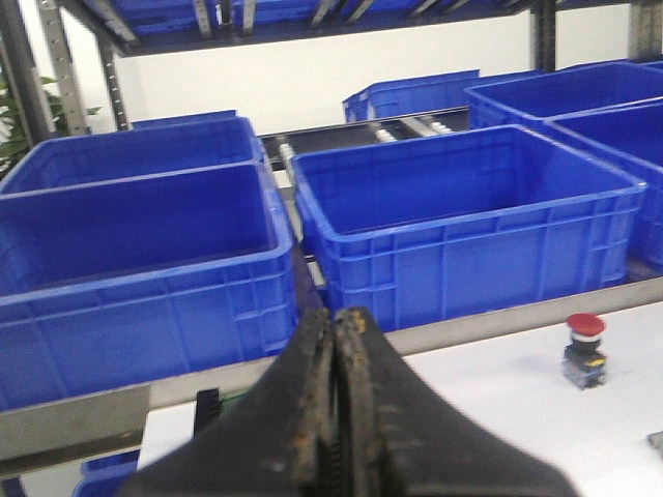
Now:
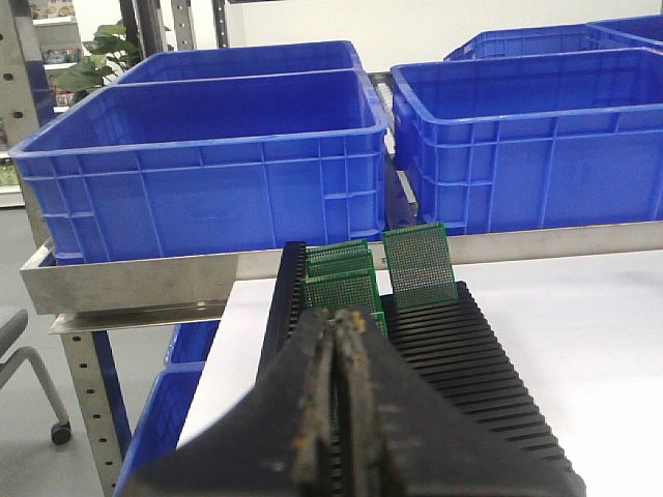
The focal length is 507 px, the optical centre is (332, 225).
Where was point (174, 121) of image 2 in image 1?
[68, 227]
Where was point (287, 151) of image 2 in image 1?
[192, 281]
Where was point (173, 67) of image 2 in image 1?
[62, 155]
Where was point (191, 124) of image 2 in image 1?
[87, 228]
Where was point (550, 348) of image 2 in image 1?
hidden
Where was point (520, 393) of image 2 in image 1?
out of view
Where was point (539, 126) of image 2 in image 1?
[430, 234]
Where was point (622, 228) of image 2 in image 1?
[513, 310]
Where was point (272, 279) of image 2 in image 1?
[189, 403]
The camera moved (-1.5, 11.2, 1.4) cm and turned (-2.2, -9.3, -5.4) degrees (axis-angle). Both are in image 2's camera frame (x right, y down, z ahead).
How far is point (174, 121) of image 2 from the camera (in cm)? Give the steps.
In image 1: (68, 227)
Lens distortion: small
With the camera's turn undone = (68, 227) rotated by (2.2, 9.3, 5.4) degrees = (167, 188)
Parallax in y = 188 − 121 = 67 px
Pixels from centre = 188 − 225 = -37 px
Depth = (focal length × move down − pixels from centre × move ahead) / parallax = (507 × 11.2 − (-37) × 1.4) / 67 = (5678.4 − (-51.8)) / 67 = 5730.2 / 67 = 85.5 cm
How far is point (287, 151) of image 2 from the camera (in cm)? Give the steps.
In image 1: (192, 281)
Lens distortion: small
With the camera's turn undone = (192, 281) rotated by (2.2, 9.3, 5.4) degrees = (274, 251)
Parallax in y = 251 − 151 = 100 px
Pixels from centre = 251 − 225 = 26 px
Depth = (focal length × move down − pixels from centre × move ahead) / parallax = (507 × 11.2 − 26 × 1.4) / 100 = (5678.4 − 36.4) / 100 = 5642 / 100 = 56.4 cm
